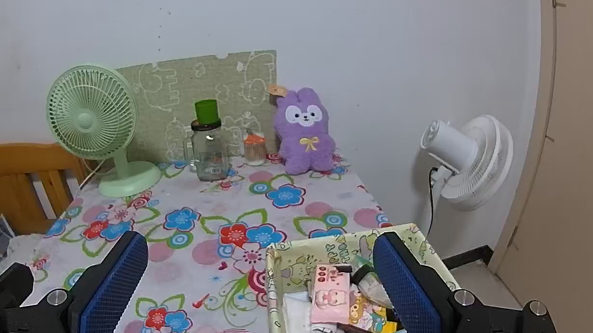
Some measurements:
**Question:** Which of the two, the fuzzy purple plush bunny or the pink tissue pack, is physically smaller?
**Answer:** The pink tissue pack

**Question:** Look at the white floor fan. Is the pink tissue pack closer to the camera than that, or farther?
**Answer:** Closer

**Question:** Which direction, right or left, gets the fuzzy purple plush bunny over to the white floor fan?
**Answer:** Right

